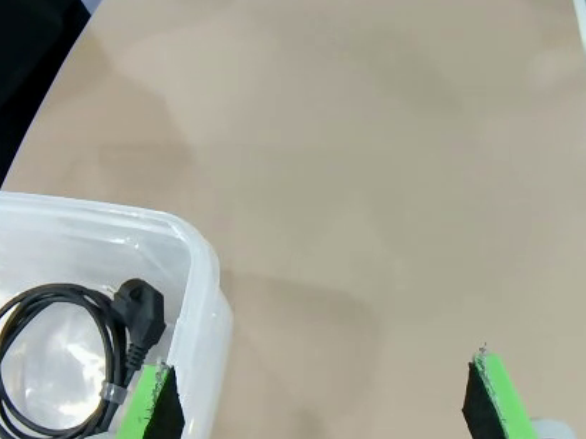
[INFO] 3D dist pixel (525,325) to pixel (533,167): 13.7 centimetres
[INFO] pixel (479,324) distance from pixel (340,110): 22.7 centimetres
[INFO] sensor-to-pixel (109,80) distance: 55.5 centimetres
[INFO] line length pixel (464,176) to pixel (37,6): 63.9 centimetres
